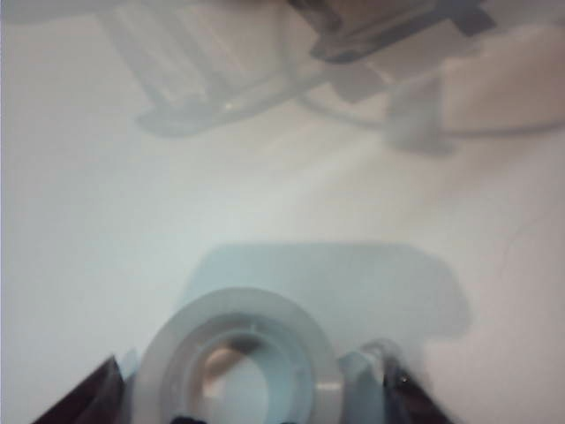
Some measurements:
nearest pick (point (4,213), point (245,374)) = point (245,374)
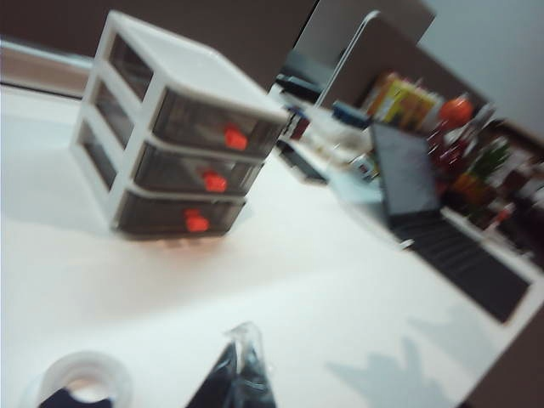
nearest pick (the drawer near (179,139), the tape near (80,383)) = tape
